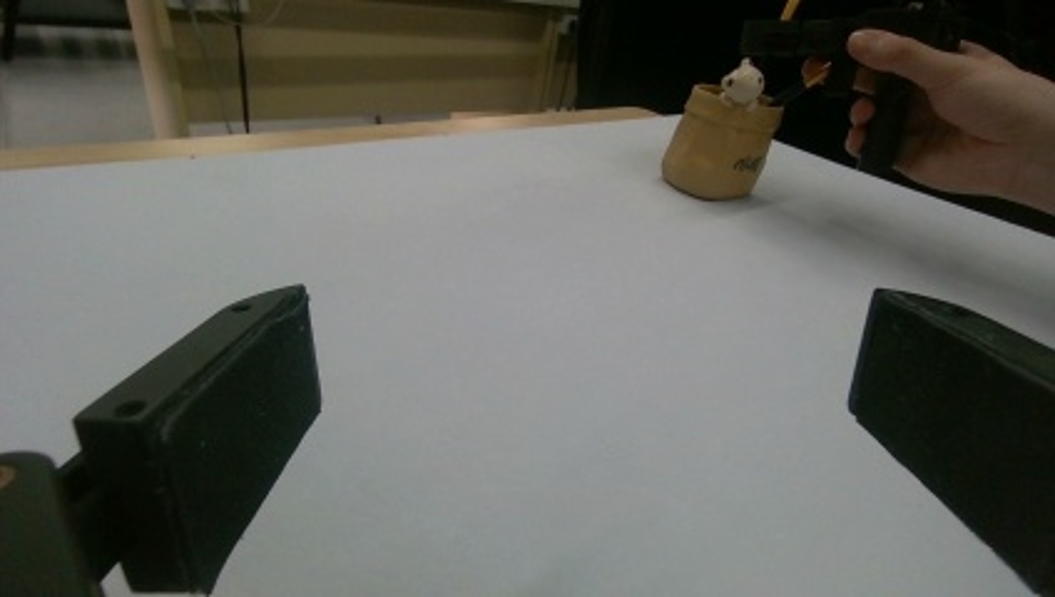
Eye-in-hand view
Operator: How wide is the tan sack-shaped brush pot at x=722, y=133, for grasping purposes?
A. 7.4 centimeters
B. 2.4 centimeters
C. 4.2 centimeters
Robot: A
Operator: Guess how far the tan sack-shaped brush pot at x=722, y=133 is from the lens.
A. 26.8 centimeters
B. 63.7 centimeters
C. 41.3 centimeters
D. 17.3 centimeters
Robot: C
